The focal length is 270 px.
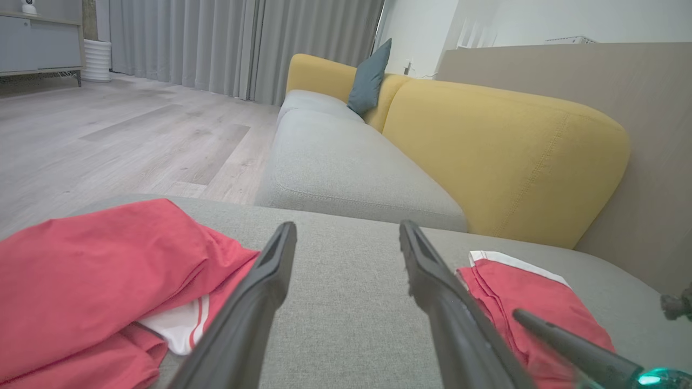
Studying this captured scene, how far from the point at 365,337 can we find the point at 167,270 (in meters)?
0.178

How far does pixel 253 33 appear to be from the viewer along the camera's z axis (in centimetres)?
302.7

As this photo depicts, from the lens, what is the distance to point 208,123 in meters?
2.033

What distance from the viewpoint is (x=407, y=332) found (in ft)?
0.843

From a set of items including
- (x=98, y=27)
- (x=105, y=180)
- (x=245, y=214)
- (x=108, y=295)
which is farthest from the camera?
(x=98, y=27)

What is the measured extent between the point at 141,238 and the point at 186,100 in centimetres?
289.1

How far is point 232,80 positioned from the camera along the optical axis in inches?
126.92

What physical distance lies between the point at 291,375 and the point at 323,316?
0.061 m

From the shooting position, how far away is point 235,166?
1.431 metres

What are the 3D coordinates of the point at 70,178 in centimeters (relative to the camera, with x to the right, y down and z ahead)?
(-106.4, -10.8, 97.0)

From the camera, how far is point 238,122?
7.458ft

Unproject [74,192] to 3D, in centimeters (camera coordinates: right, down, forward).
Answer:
(-96.8, -4.9, 90.1)

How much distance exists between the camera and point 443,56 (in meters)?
1.684

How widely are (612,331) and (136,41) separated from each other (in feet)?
14.032

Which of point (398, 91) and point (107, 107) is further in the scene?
point (107, 107)

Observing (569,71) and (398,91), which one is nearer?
(569,71)

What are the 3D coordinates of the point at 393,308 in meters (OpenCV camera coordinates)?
(0.050, 0.108, 0.280)

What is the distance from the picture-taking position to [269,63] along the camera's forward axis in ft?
10.557

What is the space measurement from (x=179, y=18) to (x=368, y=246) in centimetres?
380.0

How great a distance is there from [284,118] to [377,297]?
4.006ft

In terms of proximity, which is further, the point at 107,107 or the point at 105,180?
the point at 107,107

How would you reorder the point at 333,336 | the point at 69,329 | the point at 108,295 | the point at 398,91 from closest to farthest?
the point at 69,329 → the point at 108,295 → the point at 333,336 → the point at 398,91

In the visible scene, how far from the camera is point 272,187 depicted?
612 mm
